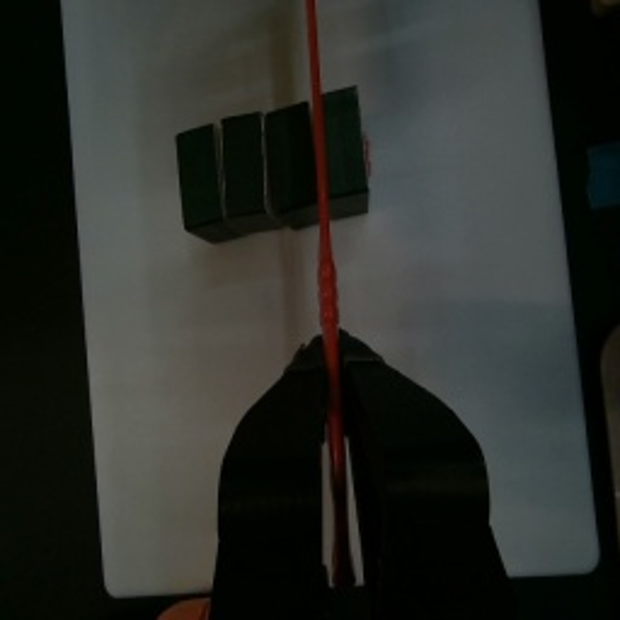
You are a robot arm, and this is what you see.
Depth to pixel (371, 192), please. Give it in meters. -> 0.210 meters.
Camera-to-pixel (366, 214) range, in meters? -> 0.211 meters.
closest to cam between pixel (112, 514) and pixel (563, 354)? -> Pixel (563, 354).
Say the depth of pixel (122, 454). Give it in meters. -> 0.233 meters.
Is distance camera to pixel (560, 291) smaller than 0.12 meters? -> No.
